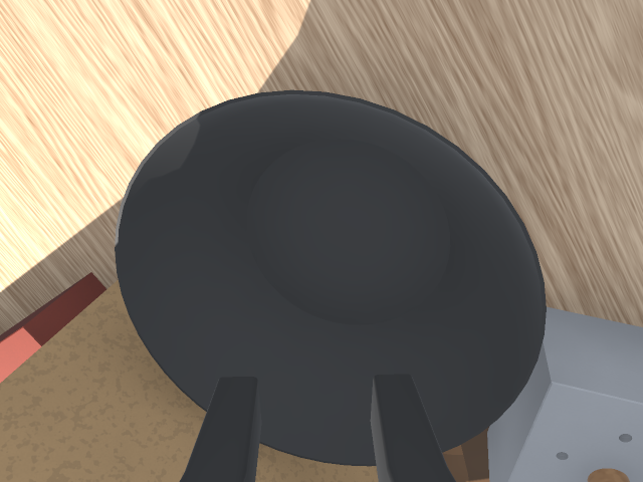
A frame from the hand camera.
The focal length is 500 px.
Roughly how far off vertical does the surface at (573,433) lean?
90°

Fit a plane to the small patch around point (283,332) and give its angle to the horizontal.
57°

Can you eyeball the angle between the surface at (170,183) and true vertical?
25°

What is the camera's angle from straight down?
31°

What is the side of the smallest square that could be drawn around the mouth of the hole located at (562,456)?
0.4 cm

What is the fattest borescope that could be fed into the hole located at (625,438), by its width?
0.4 cm

